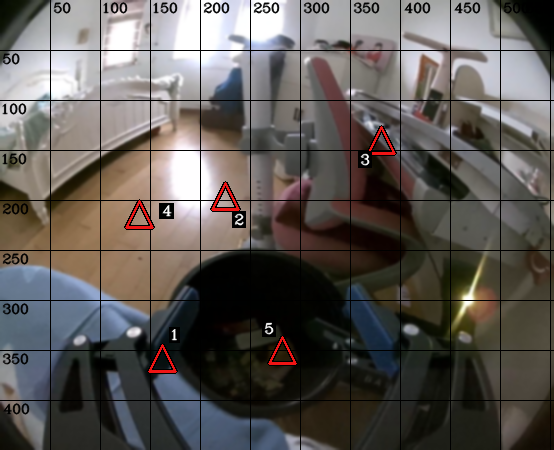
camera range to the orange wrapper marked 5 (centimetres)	44
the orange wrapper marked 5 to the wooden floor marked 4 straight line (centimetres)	104
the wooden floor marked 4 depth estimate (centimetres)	102
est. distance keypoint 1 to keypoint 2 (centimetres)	128
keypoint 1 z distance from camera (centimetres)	7
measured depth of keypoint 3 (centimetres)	36
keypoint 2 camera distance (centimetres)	129
